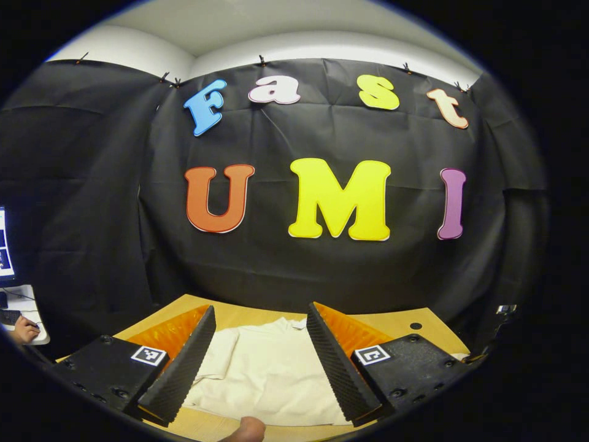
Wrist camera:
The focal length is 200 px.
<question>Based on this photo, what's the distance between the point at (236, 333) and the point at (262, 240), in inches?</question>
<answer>14.9 in</answer>
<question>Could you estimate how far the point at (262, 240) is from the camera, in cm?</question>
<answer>69.7 cm</answer>
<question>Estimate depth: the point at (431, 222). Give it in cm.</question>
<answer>61.0 cm</answer>
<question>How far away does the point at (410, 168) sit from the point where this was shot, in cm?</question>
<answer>62.5 cm</answer>
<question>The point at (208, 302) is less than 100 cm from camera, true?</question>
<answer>Yes</answer>
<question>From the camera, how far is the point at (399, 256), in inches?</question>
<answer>25.0 in</answer>
